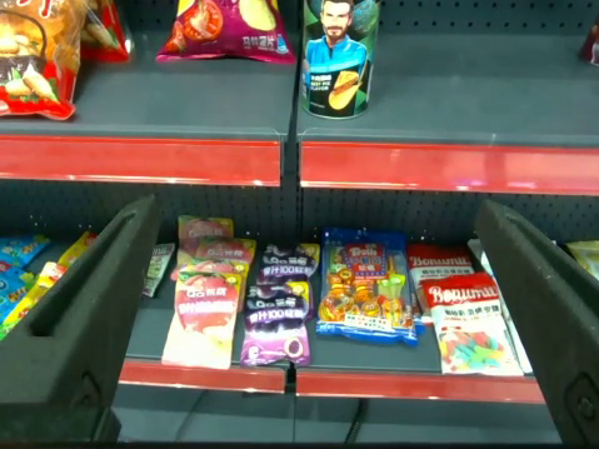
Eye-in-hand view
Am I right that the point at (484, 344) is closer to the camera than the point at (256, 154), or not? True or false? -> false
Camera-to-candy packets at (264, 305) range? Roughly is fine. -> around 71 cm
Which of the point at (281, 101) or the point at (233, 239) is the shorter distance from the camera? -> the point at (281, 101)
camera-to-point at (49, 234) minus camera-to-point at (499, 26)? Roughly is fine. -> around 29 cm
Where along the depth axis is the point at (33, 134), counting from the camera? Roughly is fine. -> around 38 cm
